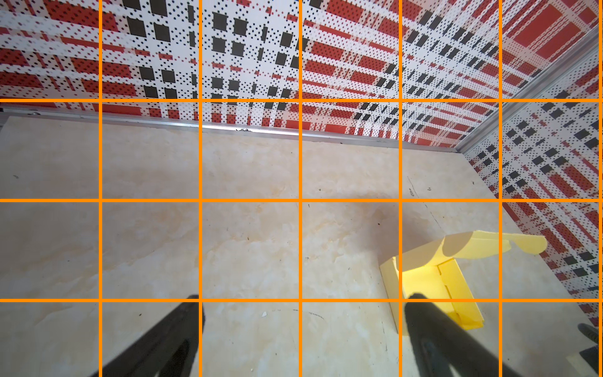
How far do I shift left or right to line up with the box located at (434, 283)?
9.6 inches to the right
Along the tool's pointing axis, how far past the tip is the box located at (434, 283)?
8.5 inches
